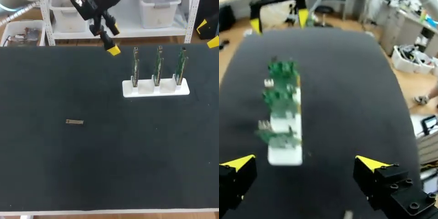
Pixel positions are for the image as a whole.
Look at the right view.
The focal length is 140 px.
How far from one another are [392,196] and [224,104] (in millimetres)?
458

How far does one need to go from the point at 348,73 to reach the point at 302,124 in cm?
25.1

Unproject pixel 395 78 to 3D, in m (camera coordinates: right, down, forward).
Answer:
(0.282, -0.123, 0.502)

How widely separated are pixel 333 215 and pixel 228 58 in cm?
203.3

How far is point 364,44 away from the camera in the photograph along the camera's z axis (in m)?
0.586

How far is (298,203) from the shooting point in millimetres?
256

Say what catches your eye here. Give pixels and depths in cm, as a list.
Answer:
- holder (284, 154): 30.4 cm

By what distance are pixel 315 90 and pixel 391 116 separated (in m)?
0.258

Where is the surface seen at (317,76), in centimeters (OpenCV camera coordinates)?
(-3.5, -11.1, 44.1)

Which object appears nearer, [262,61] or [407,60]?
[262,61]

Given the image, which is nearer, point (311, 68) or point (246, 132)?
point (246, 132)

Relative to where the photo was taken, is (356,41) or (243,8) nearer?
(356,41)

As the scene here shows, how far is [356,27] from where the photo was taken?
7.087 feet

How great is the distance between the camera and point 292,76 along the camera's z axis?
0.295m

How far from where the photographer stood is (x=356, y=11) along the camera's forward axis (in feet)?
7.160

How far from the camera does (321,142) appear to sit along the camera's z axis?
337 mm

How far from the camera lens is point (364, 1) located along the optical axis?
1.866 metres

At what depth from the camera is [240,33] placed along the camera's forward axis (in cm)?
173.7
